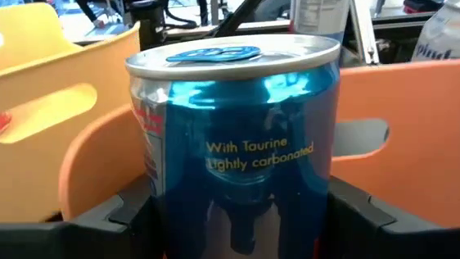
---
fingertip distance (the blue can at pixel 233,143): 0.054 metres
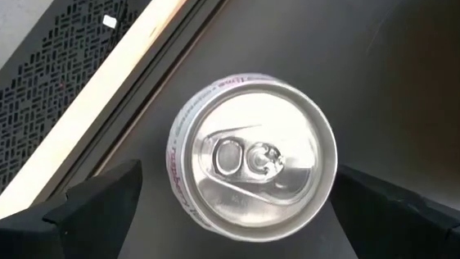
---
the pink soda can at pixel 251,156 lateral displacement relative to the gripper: 0.006 metres to the right
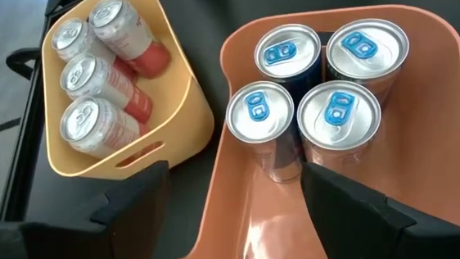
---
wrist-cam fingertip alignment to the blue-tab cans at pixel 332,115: 0.071 metres to the right, 0.004 metres up
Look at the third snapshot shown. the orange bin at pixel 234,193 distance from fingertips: 0.185 metres
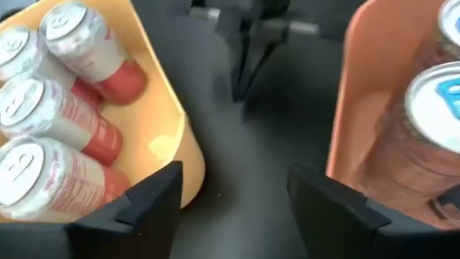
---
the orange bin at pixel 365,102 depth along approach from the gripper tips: 0.157 metres
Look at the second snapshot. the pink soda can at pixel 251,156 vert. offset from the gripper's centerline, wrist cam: 0.009 metres up
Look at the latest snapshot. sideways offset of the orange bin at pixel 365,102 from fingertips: 0.141 metres to the right
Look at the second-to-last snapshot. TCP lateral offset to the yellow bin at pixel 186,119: 0.037 metres to the left
